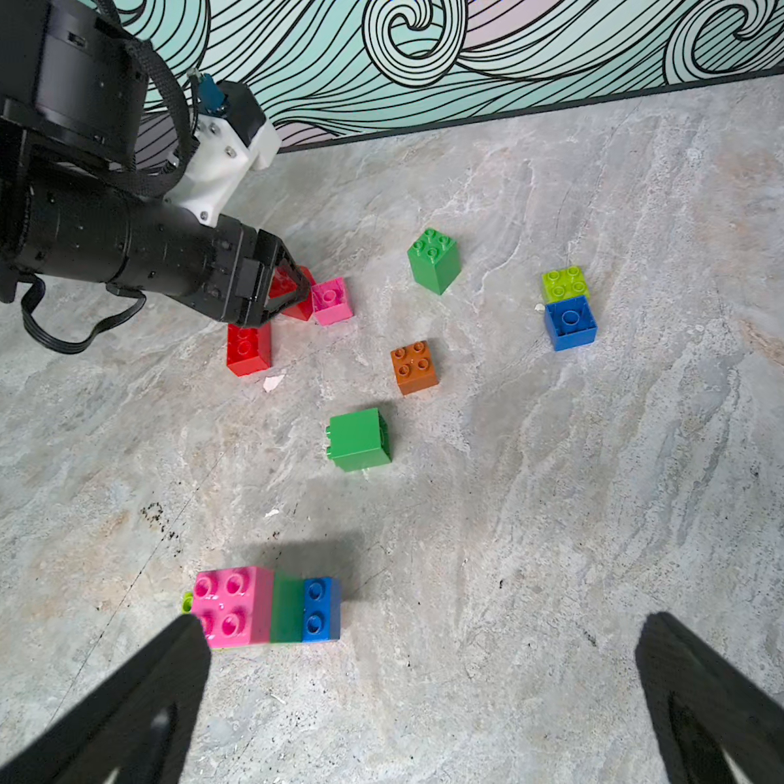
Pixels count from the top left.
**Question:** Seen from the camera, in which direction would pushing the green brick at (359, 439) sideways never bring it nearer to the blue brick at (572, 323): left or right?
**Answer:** Left.

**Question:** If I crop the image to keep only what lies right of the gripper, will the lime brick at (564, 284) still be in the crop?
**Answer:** Yes.

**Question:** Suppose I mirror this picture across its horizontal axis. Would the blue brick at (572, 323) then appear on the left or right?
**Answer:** Right.

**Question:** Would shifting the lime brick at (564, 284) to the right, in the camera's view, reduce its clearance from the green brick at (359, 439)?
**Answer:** No.

